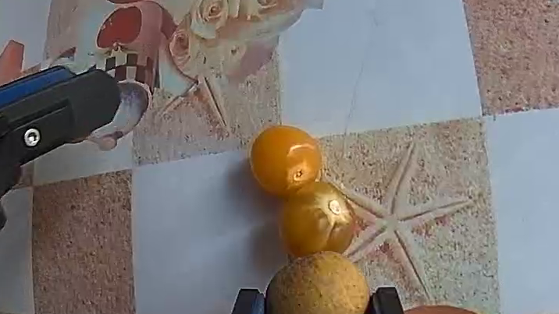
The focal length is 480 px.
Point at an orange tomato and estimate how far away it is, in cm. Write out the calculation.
Pixel: (285, 160)
Opposite edges: (253, 174), (315, 141)
Size in pixels = √((315 − 253)² + (174 − 141)²) = 70 px
Physical size ≈ 2.1 cm
Distance = focal length × physical size / size in pixels = 480 × 2.1 / 70 = 14.4 cm
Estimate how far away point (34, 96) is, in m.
0.125
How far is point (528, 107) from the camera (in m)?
0.137
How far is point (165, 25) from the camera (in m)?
0.186
